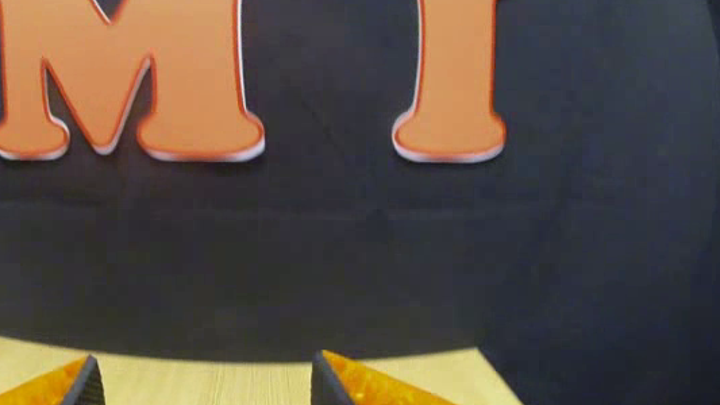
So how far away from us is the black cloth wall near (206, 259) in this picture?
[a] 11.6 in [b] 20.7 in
[b] 20.7 in

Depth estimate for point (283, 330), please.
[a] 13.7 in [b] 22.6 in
[b] 22.6 in

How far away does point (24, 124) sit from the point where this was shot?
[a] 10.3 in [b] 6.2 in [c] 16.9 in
[c] 16.9 in

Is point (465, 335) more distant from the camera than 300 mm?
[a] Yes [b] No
[a] Yes

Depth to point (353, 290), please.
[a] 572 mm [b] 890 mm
[a] 572 mm

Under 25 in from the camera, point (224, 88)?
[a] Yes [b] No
[a] Yes

